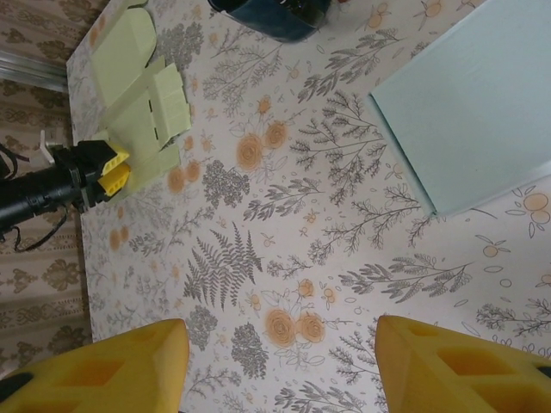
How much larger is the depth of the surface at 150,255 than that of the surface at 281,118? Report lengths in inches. Approximately 6.6 in
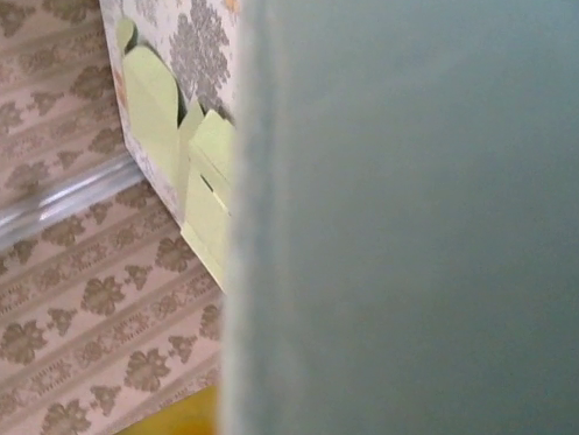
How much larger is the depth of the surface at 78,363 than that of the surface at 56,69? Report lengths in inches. Approximately 4.8 in
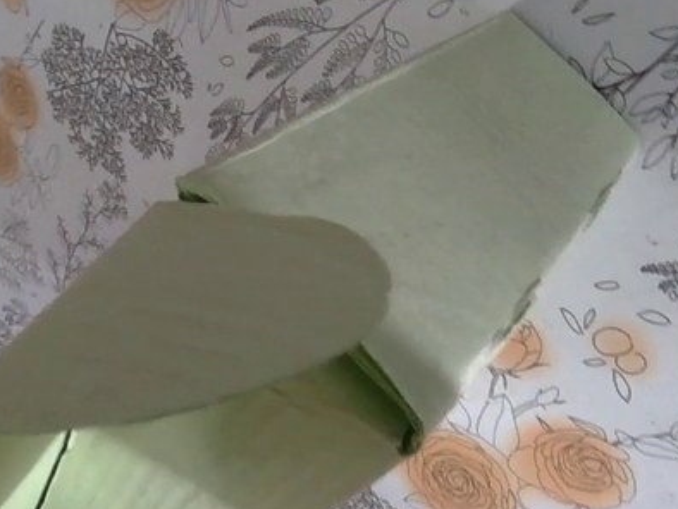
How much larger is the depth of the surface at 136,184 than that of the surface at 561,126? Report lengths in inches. Approximately 4.7 in
